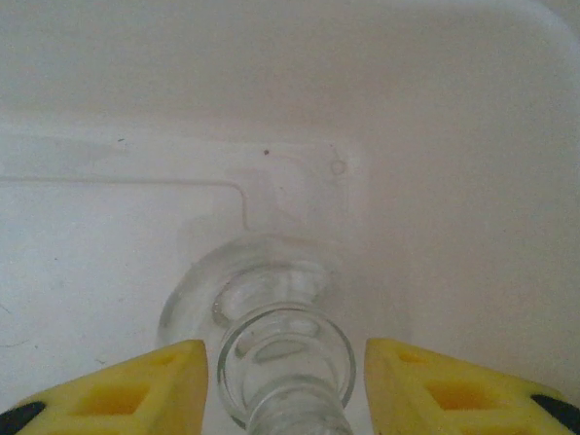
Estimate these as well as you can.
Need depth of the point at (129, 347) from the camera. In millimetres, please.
159 millimetres.
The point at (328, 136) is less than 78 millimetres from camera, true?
No.
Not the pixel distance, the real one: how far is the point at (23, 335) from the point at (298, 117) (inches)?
5.7 inches.
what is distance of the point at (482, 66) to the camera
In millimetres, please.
171 millimetres.
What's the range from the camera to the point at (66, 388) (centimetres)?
6.6 centimetres.
